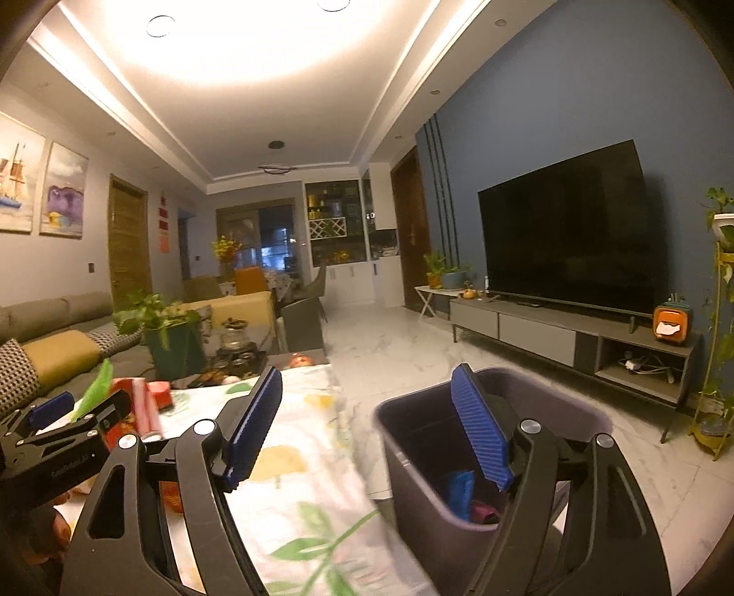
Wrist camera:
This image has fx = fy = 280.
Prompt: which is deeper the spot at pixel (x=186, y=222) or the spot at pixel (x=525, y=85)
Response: Given the spot at pixel (x=186, y=222) and the spot at pixel (x=525, y=85), the farther one from the lens is the spot at pixel (x=186, y=222).

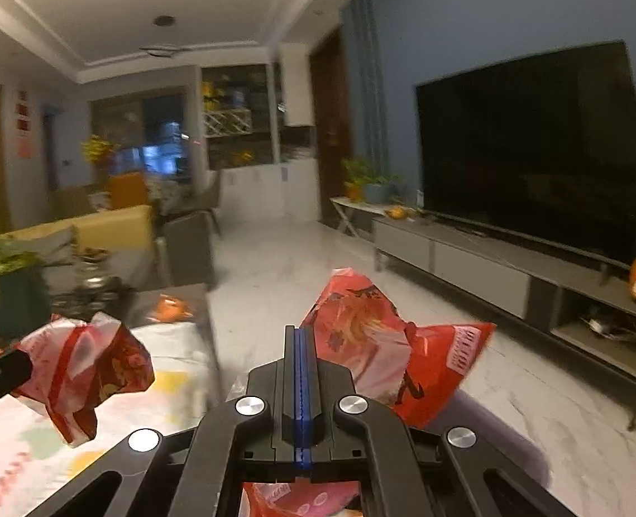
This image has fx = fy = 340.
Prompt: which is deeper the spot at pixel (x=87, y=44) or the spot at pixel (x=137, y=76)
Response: Given the spot at pixel (x=87, y=44) and the spot at pixel (x=137, y=76), the farther one from the lens is the spot at pixel (x=137, y=76).

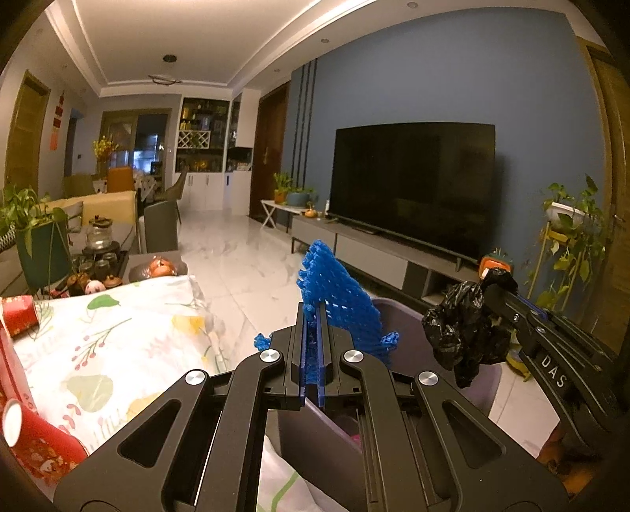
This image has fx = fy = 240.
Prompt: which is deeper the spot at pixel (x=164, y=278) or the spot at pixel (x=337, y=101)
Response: Given the spot at pixel (x=164, y=278) and the spot at pixel (x=337, y=101), the farther one from the lens is the spot at pixel (x=337, y=101).

